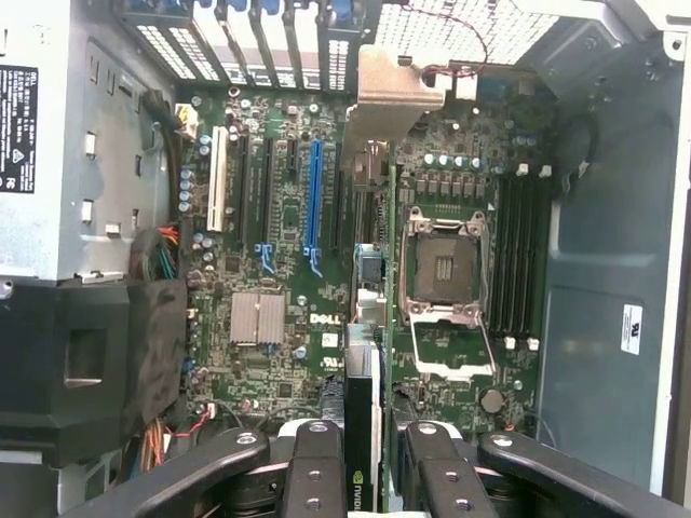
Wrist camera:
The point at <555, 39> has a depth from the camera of 28 cm.
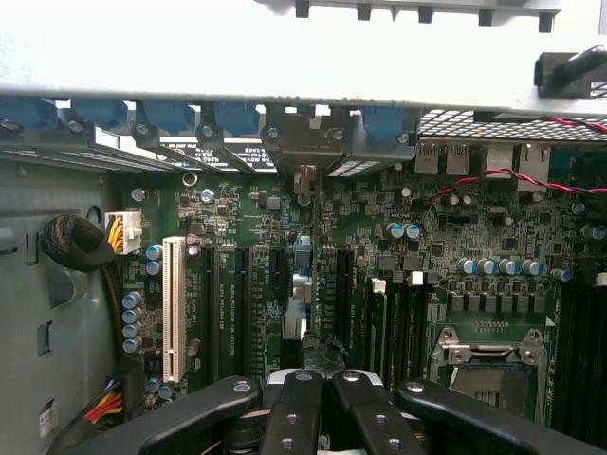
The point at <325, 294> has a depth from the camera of 23 cm.
